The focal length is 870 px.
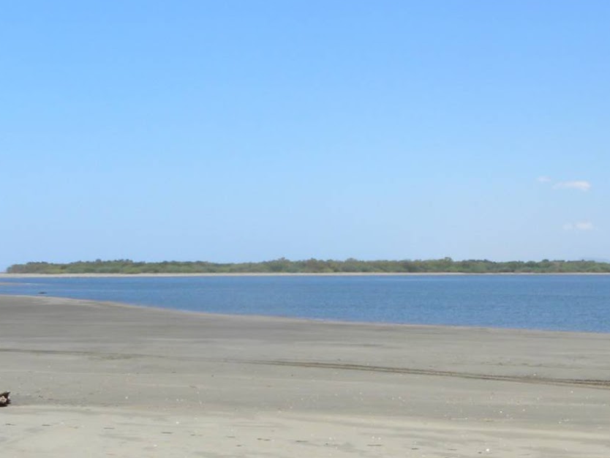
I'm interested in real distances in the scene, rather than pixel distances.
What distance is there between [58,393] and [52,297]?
2039 inches

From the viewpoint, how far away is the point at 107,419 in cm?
1235

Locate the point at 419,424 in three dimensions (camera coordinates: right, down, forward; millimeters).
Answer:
(1645, 2836, 12365)

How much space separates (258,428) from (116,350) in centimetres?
1421

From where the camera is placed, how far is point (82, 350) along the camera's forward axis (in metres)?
25.1

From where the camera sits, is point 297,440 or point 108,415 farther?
point 108,415

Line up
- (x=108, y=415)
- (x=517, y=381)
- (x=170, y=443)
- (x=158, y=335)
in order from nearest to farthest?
(x=170, y=443) → (x=108, y=415) → (x=517, y=381) → (x=158, y=335)

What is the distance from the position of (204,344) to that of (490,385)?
468 inches

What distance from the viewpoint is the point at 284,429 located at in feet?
38.3

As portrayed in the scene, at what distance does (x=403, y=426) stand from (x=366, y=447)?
6.16 feet

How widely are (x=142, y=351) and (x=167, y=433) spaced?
46.4 feet

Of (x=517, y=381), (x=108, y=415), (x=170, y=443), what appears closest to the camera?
(x=170, y=443)

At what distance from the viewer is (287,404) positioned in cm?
1475

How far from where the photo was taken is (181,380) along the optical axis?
714 inches

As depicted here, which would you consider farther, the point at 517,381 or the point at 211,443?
the point at 517,381

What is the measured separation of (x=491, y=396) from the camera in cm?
1586

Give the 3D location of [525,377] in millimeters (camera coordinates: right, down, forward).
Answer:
(4986, 3373, 19213)

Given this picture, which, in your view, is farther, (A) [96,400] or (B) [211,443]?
(A) [96,400]

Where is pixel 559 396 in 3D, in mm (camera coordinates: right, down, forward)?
(4803, 3163, 15951)

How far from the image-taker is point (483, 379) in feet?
62.2

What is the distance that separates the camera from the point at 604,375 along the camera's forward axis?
19.7 metres

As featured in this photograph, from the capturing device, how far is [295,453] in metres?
9.91

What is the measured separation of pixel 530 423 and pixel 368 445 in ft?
10.9
